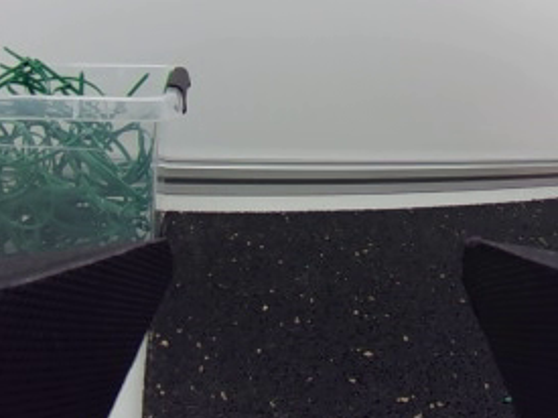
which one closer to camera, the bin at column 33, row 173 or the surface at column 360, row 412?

surface at column 360, row 412

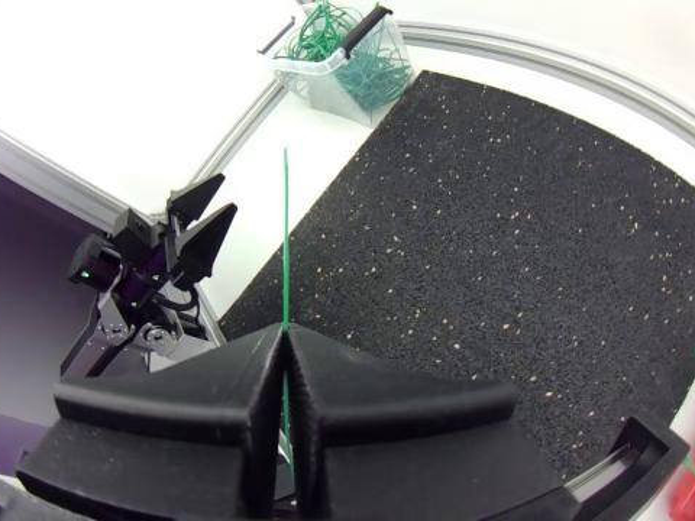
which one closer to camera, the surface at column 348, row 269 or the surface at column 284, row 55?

surface at column 348, row 269

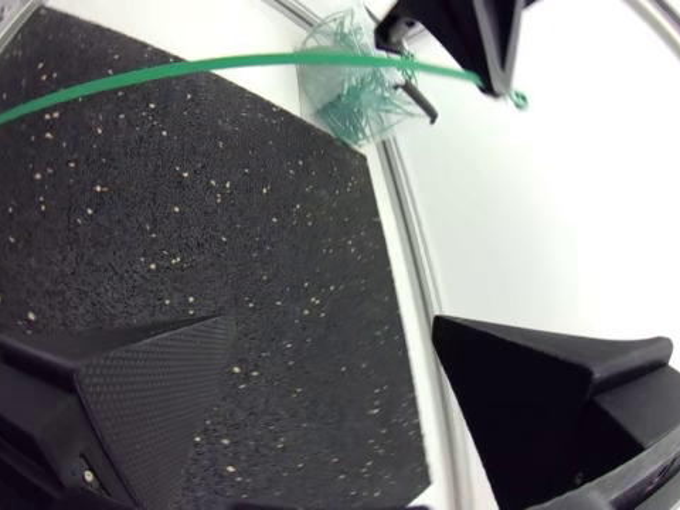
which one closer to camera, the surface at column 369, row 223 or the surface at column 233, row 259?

surface at column 233, row 259

